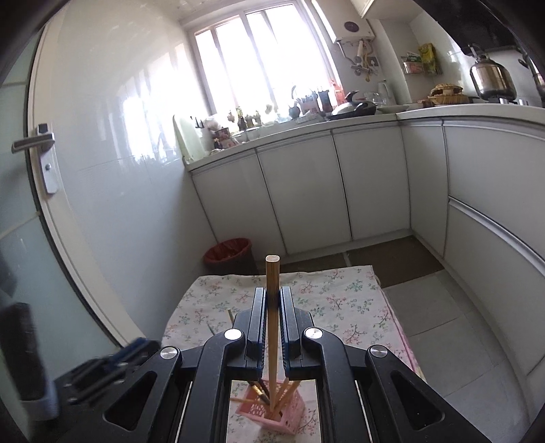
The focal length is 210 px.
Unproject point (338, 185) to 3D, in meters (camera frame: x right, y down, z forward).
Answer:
(0.338, -0.285, 1.040)

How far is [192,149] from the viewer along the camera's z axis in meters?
1.085

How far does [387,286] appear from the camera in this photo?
88.4 cm

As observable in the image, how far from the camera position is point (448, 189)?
2.050 feet

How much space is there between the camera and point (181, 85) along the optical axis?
104.0cm

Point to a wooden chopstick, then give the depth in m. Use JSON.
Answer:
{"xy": [273, 283], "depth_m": 0.113}

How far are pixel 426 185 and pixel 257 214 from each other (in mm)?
914

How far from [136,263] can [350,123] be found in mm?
1116

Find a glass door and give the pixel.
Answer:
[44,191]

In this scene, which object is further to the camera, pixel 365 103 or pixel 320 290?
pixel 365 103

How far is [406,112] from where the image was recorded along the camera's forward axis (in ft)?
2.350

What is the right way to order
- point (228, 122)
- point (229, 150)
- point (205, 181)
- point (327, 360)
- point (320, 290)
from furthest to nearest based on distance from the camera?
1. point (228, 122)
2. point (205, 181)
3. point (229, 150)
4. point (320, 290)
5. point (327, 360)

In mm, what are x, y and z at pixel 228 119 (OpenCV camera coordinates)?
(-361, -948, 1430)

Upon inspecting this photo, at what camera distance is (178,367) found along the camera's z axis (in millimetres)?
61

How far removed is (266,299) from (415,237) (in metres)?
1.360

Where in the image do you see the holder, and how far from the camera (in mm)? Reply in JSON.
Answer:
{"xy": [273, 414], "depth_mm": 234}

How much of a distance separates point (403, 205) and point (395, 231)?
174 mm

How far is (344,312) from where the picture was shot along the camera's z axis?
46.7cm

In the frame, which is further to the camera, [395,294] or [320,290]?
[395,294]

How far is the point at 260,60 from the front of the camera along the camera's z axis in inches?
49.24
